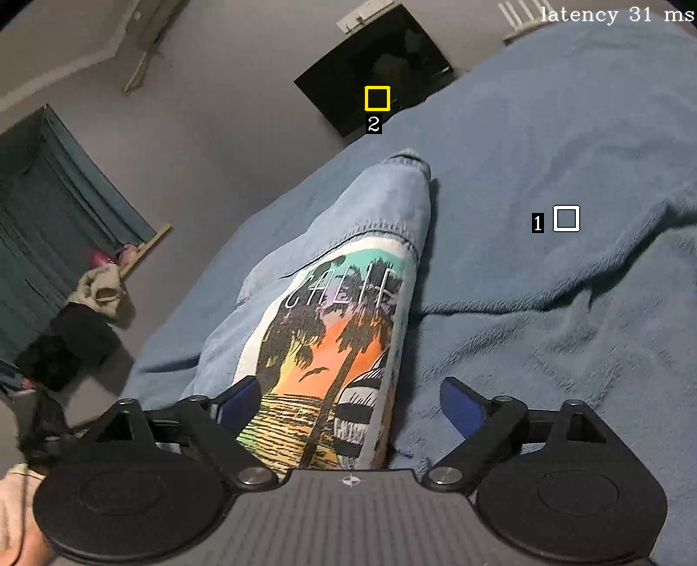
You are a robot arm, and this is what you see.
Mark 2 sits 1.53 m from the camera.
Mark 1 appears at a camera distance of 0.23 m.
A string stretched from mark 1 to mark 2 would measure 1.67 m.
